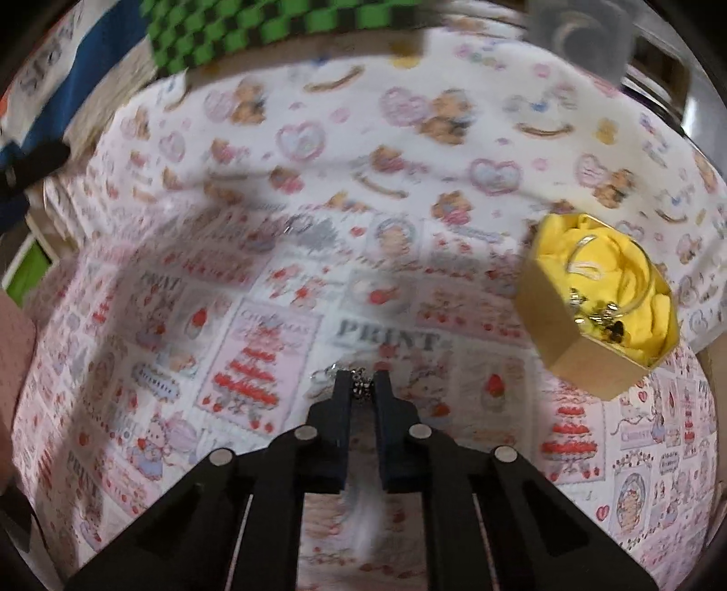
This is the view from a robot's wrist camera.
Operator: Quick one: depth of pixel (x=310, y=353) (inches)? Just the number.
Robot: 5.6
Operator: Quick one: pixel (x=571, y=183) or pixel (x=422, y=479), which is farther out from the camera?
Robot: pixel (x=571, y=183)
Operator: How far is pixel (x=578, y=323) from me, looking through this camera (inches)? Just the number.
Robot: 3.9
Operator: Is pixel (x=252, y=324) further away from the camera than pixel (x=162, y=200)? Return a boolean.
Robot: false
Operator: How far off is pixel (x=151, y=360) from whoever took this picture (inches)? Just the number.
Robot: 5.4
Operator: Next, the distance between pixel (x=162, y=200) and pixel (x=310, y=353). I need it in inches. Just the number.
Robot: 10.5
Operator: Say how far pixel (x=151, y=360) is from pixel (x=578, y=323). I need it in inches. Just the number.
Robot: 9.3
